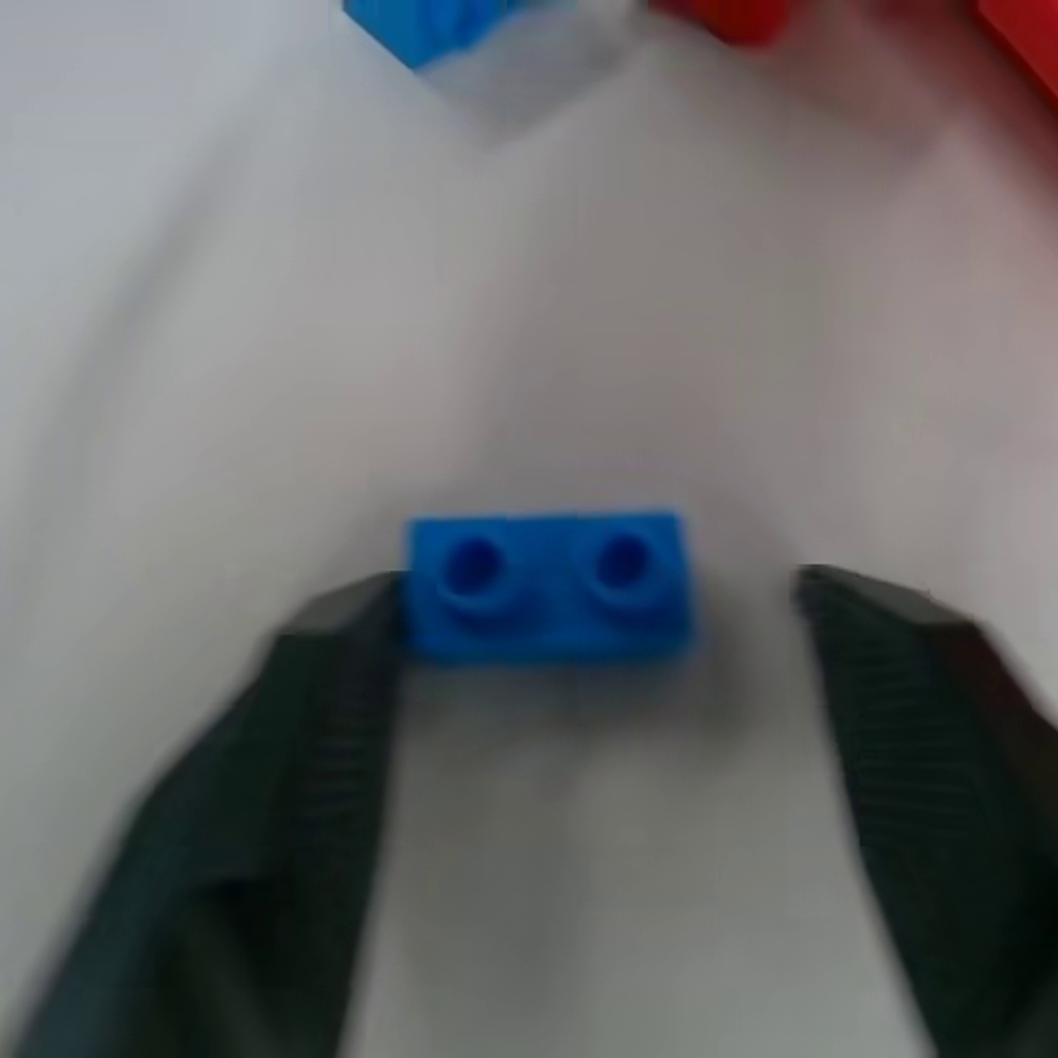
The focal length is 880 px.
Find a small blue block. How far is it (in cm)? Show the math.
Pixel: (549, 587)
Endpoints: (406, 593), (690, 585)
Size in pixels = √((690 − 406)² + (593 − 585)²) = 284 px
Physical size ≈ 3.2 cm
Distance from the camera = focal length × physical size ÷ size in pixels = 880 × 3.2 ÷ 284 = 9.9 cm
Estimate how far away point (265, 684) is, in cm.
7.3
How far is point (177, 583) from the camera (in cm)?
10.5
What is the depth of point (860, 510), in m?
0.11
